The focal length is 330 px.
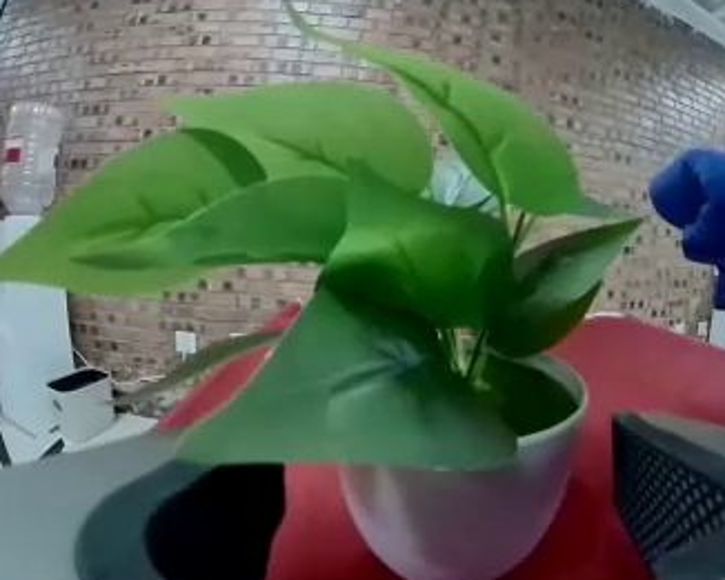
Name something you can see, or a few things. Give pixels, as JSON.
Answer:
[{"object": "small white flower pot", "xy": [454, 492]}]

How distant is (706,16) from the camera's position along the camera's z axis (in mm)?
1155

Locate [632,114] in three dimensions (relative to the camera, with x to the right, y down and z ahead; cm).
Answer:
(150.9, -101.8, 136.8)

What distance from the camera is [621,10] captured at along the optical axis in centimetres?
125.0

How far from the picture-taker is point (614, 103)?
136.2cm

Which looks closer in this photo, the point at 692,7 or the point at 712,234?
the point at 712,234

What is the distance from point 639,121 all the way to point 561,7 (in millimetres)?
825

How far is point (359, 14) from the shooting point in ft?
4.346

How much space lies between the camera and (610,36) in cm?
129.0

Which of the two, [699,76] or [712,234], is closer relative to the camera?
[712,234]

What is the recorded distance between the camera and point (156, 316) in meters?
1.567

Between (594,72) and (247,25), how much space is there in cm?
183.6

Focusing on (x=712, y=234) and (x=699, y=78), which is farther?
(x=699, y=78)

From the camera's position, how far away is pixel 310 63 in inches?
53.87

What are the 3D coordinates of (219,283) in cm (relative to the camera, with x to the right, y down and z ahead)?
(-63.9, -2.2, 153.3)

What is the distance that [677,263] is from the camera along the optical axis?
5.026ft

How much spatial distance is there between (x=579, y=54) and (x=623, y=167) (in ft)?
2.321

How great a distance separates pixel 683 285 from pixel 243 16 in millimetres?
2985
